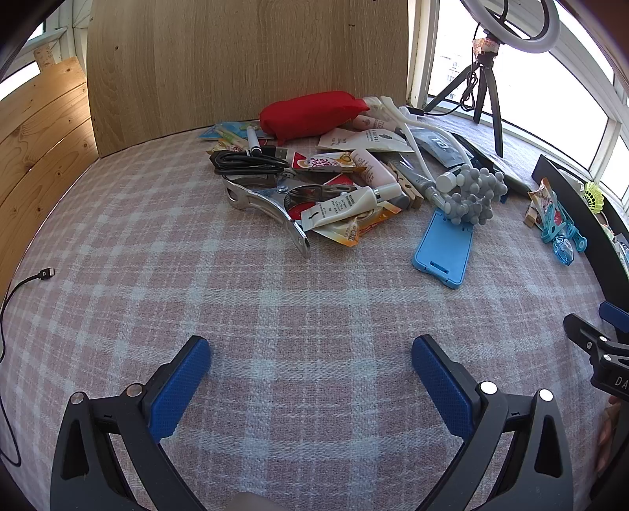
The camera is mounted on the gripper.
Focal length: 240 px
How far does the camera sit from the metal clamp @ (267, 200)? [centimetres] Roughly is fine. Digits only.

15

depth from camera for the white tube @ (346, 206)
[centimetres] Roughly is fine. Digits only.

15

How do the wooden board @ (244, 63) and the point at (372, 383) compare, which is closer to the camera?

point at (372, 383)

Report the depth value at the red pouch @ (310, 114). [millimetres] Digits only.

219

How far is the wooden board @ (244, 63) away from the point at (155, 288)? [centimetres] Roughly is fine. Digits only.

32

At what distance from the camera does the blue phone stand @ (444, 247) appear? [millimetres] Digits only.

147

